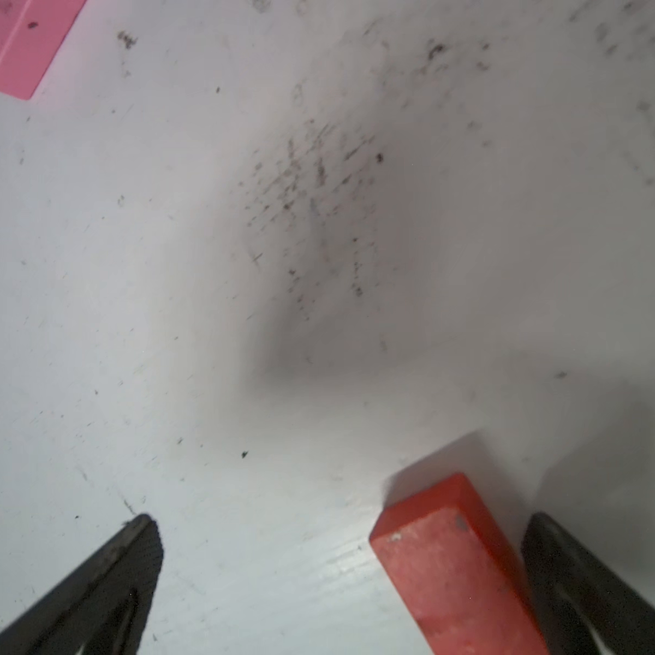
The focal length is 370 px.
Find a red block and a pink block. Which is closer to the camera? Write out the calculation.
Red block: at (444, 551), depth: about 9.4 cm
Pink block: at (14, 33), depth: about 13.4 cm
Depths: 9.4 < 13.4
Closer to the camera: red block
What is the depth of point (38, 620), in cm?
6.3
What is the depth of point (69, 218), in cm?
15.5
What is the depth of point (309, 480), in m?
0.125
